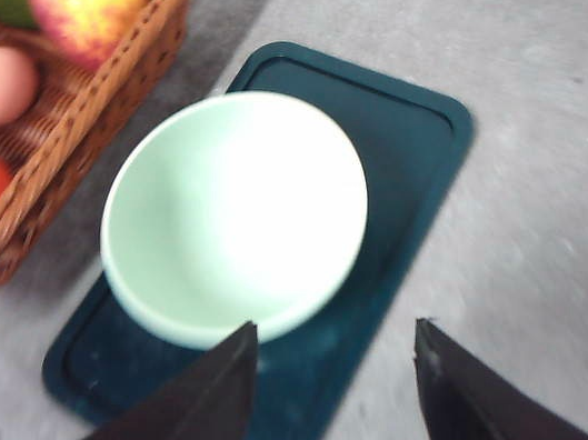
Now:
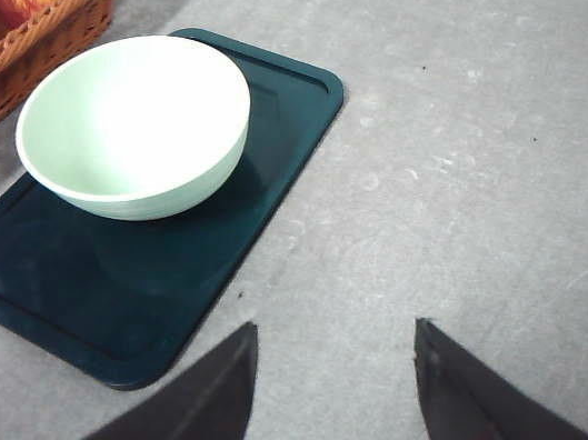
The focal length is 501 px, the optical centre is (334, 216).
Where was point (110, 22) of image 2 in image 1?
[185, 35]
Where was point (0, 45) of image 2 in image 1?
[70, 113]
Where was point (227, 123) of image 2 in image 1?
[336, 204]
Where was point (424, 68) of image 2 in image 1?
[579, 81]
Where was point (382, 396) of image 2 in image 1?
out of view
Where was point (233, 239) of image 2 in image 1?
[350, 343]
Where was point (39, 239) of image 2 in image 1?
[140, 337]
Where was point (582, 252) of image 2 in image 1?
out of view
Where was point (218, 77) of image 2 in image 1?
[323, 147]
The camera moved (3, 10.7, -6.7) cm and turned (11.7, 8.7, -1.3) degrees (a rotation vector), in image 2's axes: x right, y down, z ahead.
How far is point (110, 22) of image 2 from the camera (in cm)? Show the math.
In image 1: (185, 35)
Lens distortion: small
Without the rotation = (185, 35) rotated by (-11.7, -8.7, 1.3) degrees = (111, 133)
Shift in y = 133 - 22 = 111 px
Pixels from centre = 133 - 216 = -83 px
Depth = (focal length · move down - pixels from centre · move ahead) / shift = (501 · 10.7 - (-83) · (-6.7)) / 111 = (5360.7 - 556.1) / 111 = 4804.6 / 111 = 43.3 cm
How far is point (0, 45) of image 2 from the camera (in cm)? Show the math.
In image 1: (70, 113)
Lens distortion: small
Without the rotation = (70, 113) rotated by (-11.7, -8.7, 1.3) degrees = (-27, 205)
Shift in y = 205 - 45 = 160 px
Pixels from centre = 205 - 216 = -11 px
Depth = (focal length · move down - pixels from centre · move ahead) / shift = (501 · 10.7 - (-11) · (-6.7)) / 160 = (5360.7 - 73.7) / 160 = 5287 / 160 = 33.0 cm
